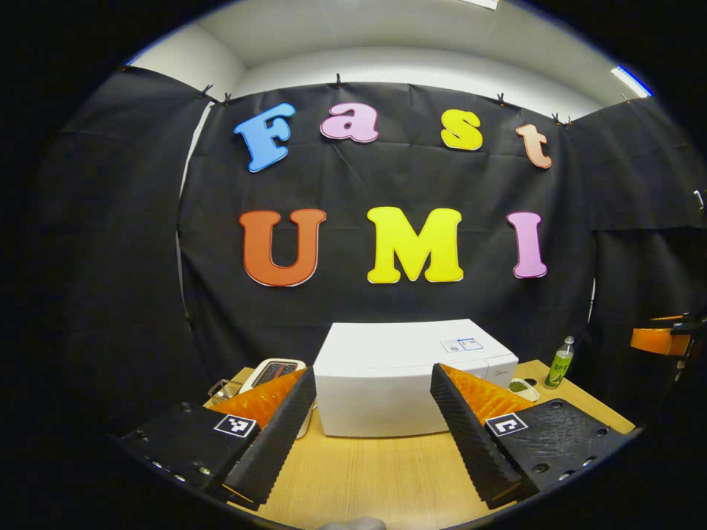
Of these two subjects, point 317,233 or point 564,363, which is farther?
point 317,233

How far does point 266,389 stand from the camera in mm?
108

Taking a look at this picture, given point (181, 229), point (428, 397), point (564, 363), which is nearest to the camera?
point (428, 397)

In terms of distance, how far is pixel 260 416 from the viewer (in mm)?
80

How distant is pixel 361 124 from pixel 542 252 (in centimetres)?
92.4

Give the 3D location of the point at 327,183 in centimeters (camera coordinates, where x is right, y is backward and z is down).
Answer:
(-9.5, -76.4, -31.7)

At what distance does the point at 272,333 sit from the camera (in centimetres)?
75.5

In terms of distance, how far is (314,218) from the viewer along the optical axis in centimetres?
76.2

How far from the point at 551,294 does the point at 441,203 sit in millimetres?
630

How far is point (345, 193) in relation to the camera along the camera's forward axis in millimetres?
767

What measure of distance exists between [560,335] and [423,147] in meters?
1.039

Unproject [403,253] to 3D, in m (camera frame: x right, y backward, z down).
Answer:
(0.167, -0.767, -0.043)

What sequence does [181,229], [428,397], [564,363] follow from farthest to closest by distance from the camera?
[181,229] → [564,363] → [428,397]

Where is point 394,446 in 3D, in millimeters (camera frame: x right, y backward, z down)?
(72, -353, 440)

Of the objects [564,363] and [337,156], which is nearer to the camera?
[564,363]

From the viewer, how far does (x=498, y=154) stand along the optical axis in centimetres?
73.5

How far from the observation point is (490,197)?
751mm

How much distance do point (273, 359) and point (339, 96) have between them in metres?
1.094

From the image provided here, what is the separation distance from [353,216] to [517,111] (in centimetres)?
106.2

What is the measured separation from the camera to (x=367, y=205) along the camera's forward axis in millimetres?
769

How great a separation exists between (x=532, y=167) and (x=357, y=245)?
0.859 metres

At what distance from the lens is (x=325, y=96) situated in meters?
0.743
